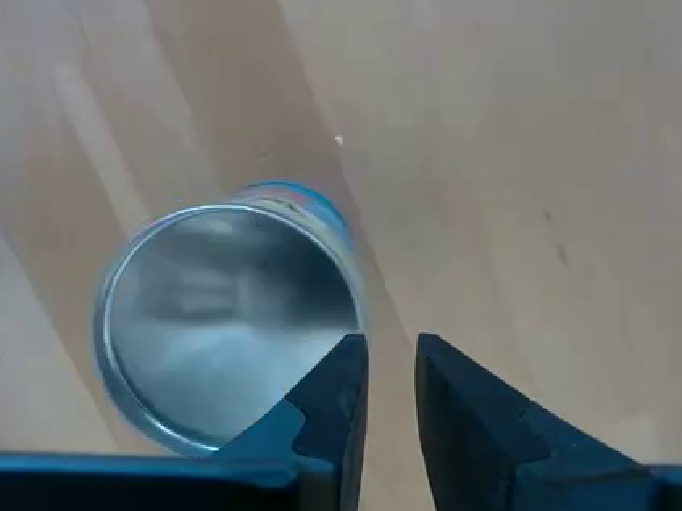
The distance from the camera to the blue can at (223, 324) is 5.3 in.
The actual distance between the blue can at (223, 324) and the spot at (602, 337) is close to 6.8 in.
The z-distance from the camera to the spot at (252, 74) is 8.1 in.
The z-distance from the camera to the spot at (115, 442) is 9.3 in.
The z-distance from the camera to the spot at (91, 52) is 8.0 in.
From the viewpoint of this photo, the spot at (608, 350) is 9.0 in away.
Straight-line distance, the spot at (91, 52) to the spot at (608, 350): 9.8 in.
